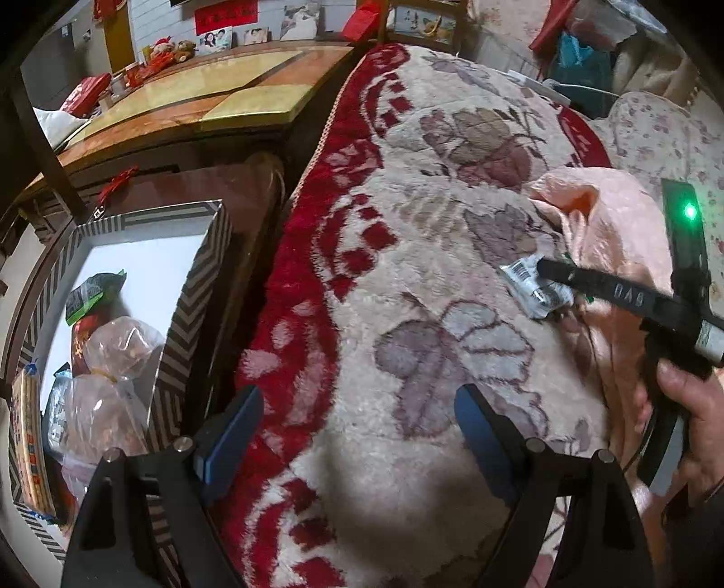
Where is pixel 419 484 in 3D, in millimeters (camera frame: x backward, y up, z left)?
(-147, -108, -38)

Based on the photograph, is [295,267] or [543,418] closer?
[543,418]

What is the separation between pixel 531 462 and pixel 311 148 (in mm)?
578

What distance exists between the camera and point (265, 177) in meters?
0.256

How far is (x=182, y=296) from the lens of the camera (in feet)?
0.473

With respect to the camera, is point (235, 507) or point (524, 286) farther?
point (524, 286)

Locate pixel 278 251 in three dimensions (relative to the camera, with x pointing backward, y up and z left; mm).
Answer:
(-238, 55, 72)

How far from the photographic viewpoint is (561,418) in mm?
162

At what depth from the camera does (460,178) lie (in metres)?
0.320

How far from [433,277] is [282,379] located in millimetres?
140

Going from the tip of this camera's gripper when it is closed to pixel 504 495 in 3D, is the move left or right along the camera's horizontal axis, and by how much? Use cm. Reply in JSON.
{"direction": "right", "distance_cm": 4.4}

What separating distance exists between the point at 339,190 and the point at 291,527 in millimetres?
300

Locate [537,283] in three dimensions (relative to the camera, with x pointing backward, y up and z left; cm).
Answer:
(-20.1, 2.5, -15.3)

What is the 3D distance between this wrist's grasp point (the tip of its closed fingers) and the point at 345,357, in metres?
0.052

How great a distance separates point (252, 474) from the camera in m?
0.150

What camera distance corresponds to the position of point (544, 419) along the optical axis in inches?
6.29

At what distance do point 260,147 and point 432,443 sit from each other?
0.489 m

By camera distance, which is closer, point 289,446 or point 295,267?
point 289,446

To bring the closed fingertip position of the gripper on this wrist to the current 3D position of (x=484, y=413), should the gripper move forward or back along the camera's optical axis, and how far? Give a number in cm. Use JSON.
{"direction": "back", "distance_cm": 4.3}

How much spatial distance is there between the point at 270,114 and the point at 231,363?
37.3cm

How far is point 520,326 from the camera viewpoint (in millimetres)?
207

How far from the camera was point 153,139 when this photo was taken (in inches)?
13.32

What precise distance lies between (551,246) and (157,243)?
436 millimetres

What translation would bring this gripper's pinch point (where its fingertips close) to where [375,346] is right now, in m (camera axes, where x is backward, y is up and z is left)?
(-0.057, 0.011, -0.012)

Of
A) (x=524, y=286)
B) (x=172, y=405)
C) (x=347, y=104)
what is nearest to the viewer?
(x=172, y=405)

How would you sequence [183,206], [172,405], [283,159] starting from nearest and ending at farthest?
[172,405] → [183,206] → [283,159]

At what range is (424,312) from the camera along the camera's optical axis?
20.4 centimetres
